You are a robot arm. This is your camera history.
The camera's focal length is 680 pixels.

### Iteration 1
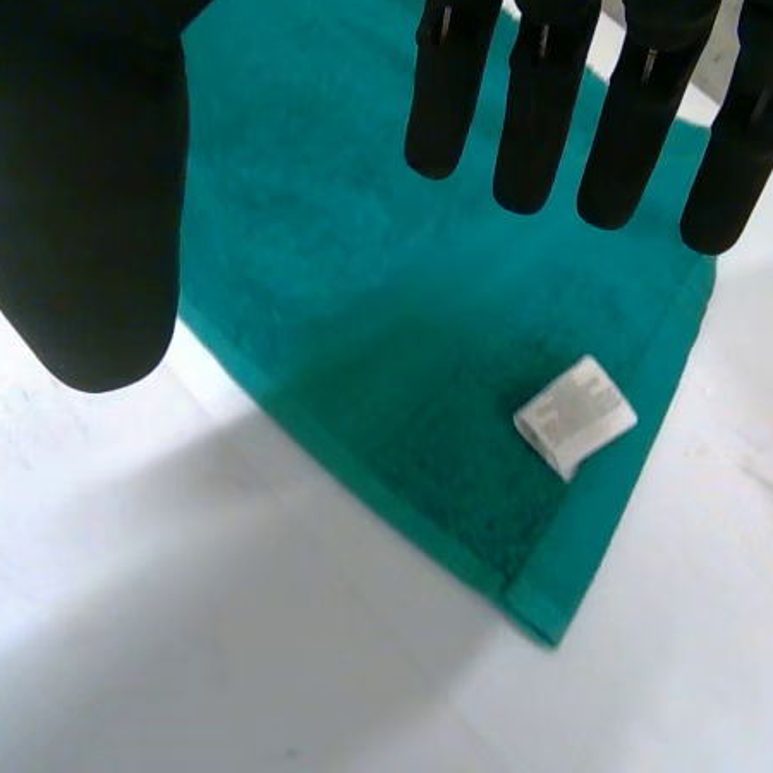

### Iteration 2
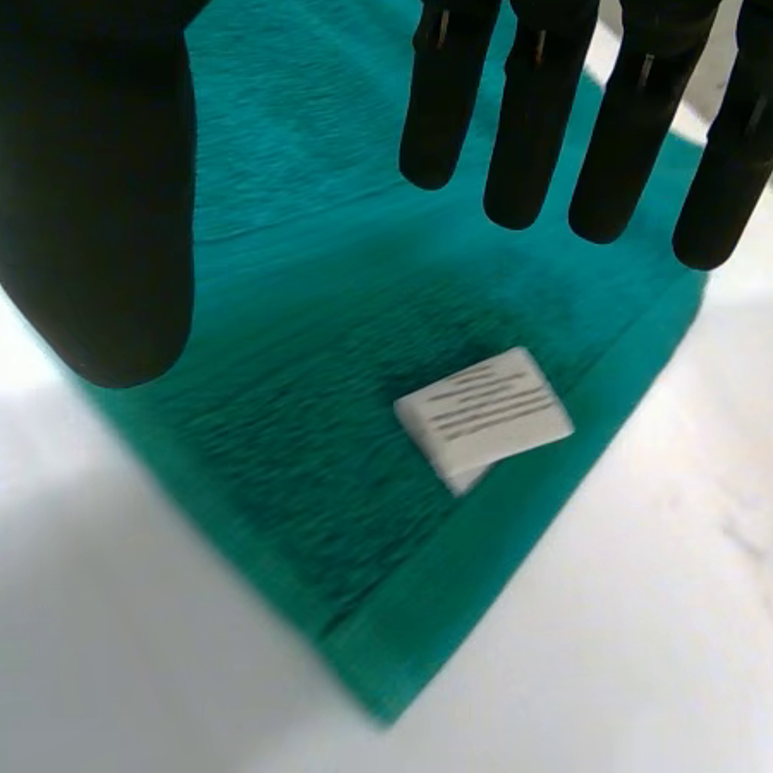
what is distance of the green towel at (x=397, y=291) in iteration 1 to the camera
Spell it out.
twenty-two centimetres
